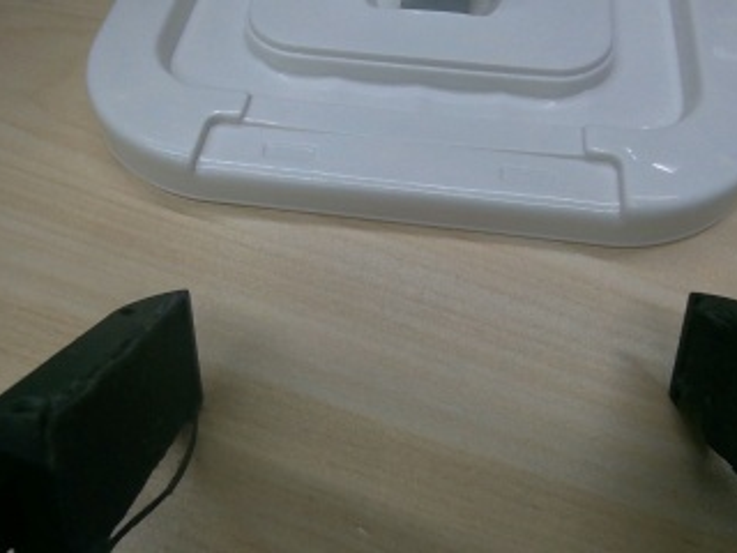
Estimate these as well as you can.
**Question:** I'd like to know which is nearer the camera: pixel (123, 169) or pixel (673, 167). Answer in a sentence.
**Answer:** Of pixel (673, 167) and pixel (123, 169), the one nearer the lens is pixel (673, 167).

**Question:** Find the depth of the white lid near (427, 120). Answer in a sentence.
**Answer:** The z-distance from the camera to the white lid near (427, 120) is 4.8in.

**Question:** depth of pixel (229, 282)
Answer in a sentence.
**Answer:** Pixel (229, 282) has a depth from the camera of 4.4in.

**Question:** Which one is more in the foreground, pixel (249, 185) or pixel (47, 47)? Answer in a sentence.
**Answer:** Between pixel (249, 185) and pixel (47, 47), the one closer to the camera is pixel (249, 185).

